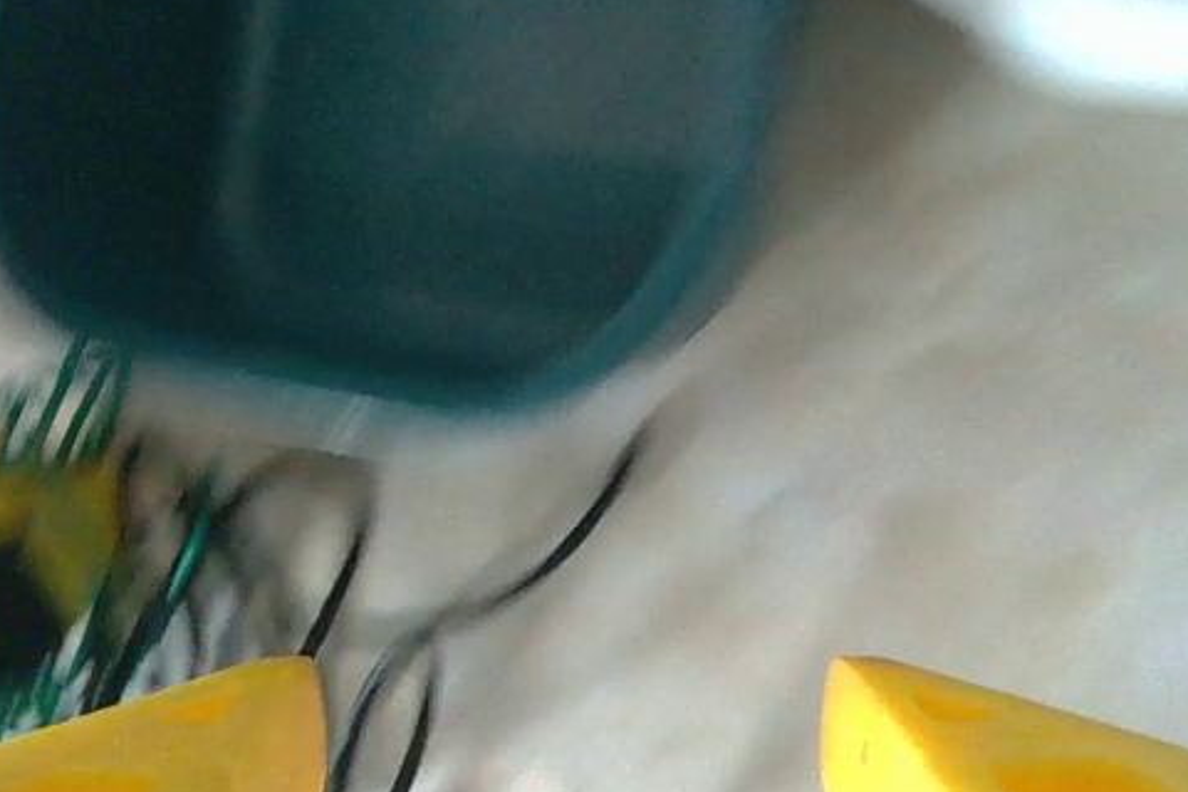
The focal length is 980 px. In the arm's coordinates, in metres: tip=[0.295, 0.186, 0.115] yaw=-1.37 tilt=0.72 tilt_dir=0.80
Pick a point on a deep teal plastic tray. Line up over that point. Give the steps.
Deep teal plastic tray: at (377, 80)
Spot straight below the gripper: (809, 585)
Gap right in the image ~ -0.096 m
Gap up in the image ~ 0.115 m
Image right, in the arm's axes = (cos(yaw), sin(yaw)) = (cos(-1.37), sin(-1.37)) = (0.199, -0.980)
Image up, in the arm's axes = (-sin(yaw), cos(yaw)) = (0.980, 0.199)
Move = gap right * image right + gap up * image up = -0.096 * (0.199, -0.980) + 0.115 * (0.980, 0.199) = (0.094, 0.117) m
Target = tip + move = (0.295, 0.186) + (0.094, 0.117) = (0.389, 0.303) m
Length of the move = sqrt(0.094**2 + 0.117**2) = 0.150 m
Lined up already (within 0.02 m)? 0.150 >= 0.02, so no
